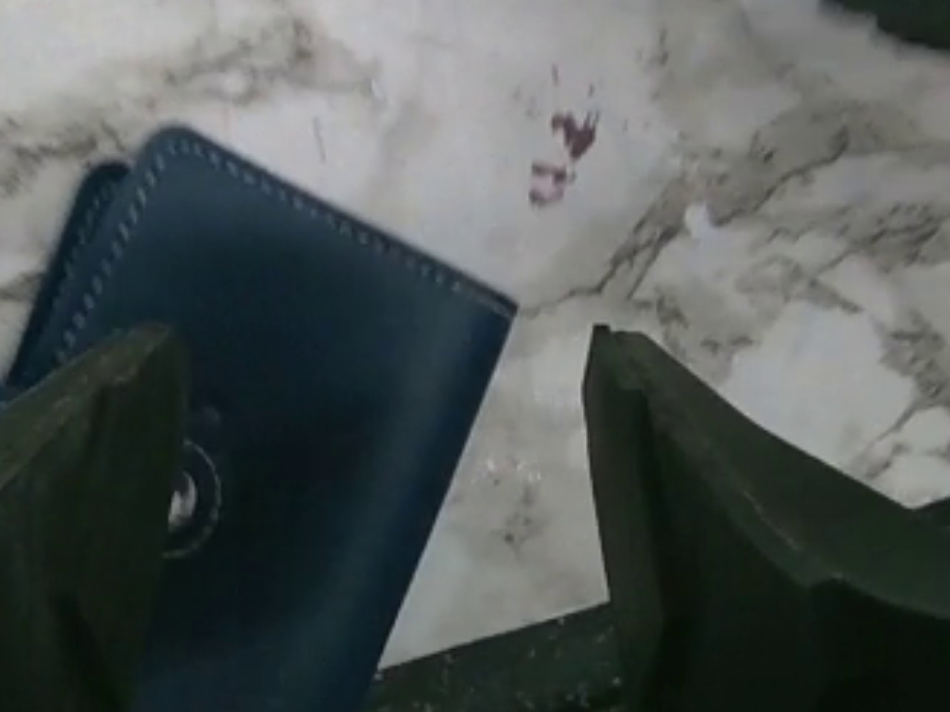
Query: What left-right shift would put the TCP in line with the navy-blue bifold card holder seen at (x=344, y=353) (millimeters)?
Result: 8 left
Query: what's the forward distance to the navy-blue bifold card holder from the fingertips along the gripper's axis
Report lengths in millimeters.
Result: 20
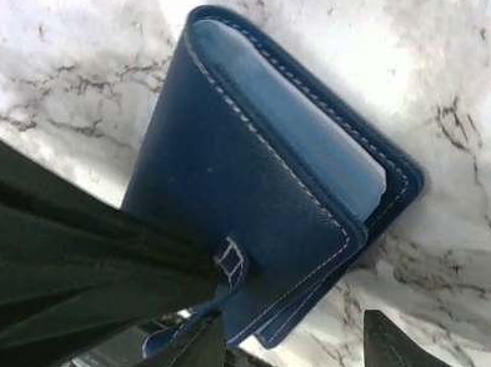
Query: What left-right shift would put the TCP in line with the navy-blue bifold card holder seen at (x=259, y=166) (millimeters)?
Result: 8 left
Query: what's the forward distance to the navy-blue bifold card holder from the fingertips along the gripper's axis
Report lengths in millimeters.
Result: 20
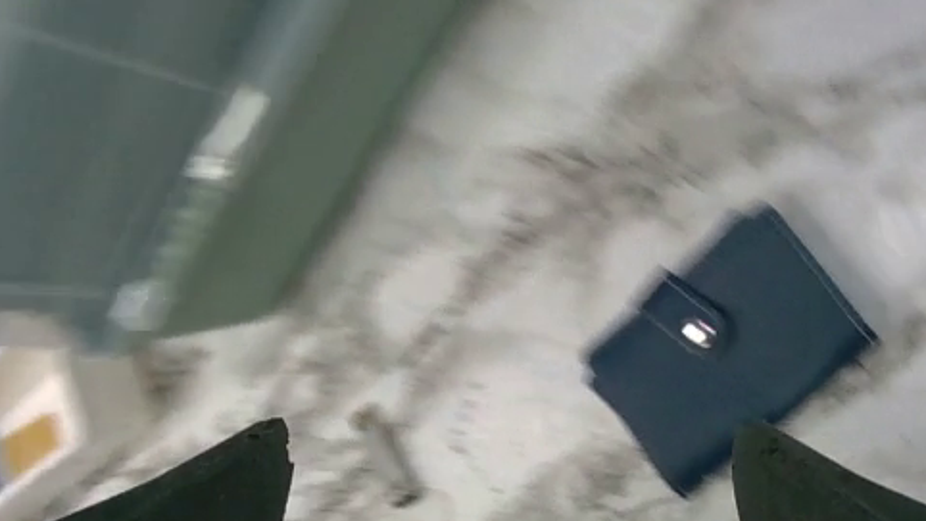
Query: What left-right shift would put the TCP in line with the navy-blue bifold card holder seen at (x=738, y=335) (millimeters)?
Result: 87 right
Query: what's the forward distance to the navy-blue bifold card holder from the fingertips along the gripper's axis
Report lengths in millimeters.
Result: 114
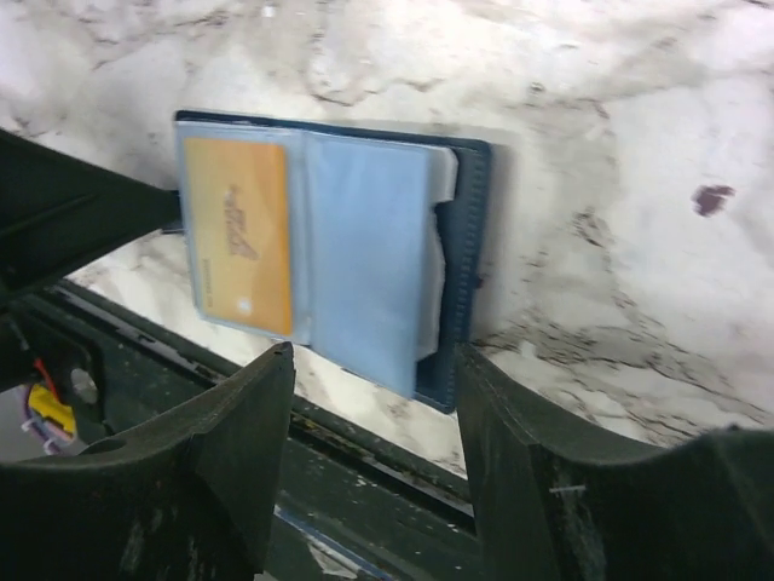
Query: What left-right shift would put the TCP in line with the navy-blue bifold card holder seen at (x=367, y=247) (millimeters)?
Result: 3 left
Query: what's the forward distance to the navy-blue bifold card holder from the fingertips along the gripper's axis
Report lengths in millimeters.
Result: 46
